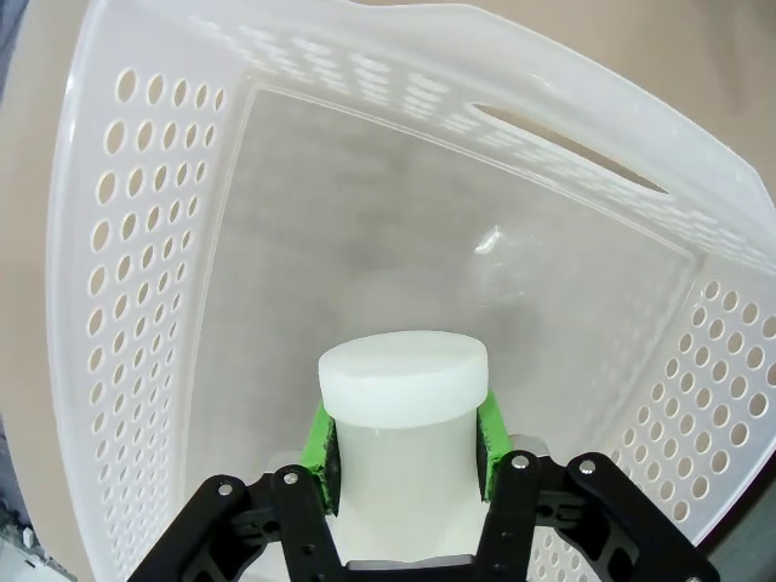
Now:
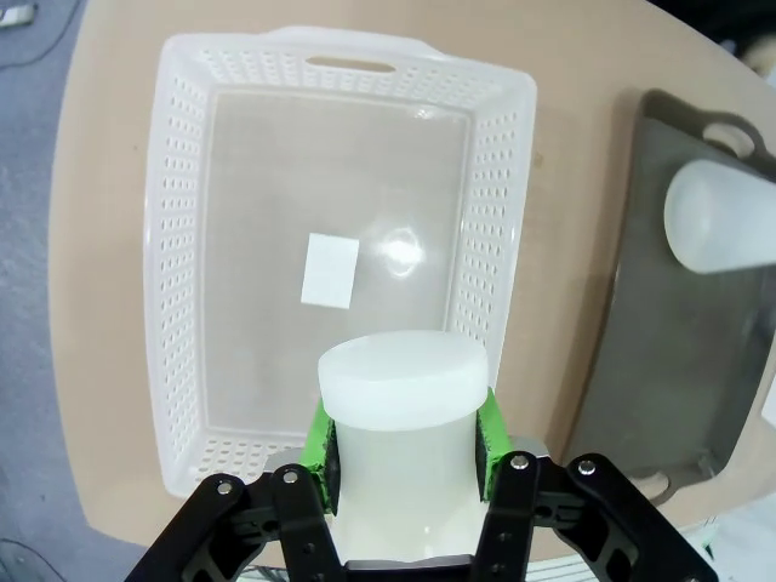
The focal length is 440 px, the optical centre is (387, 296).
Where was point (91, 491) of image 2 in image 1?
[50, 538]
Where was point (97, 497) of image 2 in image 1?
[56, 545]
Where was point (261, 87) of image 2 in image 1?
[350, 100]
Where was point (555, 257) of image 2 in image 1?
hidden
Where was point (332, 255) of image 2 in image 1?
hidden
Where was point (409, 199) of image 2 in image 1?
[566, 374]
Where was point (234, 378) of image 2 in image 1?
hidden
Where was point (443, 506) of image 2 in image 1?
moved
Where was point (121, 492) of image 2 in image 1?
[83, 554]
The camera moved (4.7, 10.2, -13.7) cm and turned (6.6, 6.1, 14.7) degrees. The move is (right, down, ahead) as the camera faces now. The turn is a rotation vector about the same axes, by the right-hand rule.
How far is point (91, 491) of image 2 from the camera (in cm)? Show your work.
Match in image 1: (50, 538)
Lens distortion: too large to triangulate
Depth by eye: about 32.2 cm
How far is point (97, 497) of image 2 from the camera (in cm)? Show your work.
Match in image 1: (56, 545)
Lens distortion: too large to triangulate
Depth by eye: about 32.4 cm
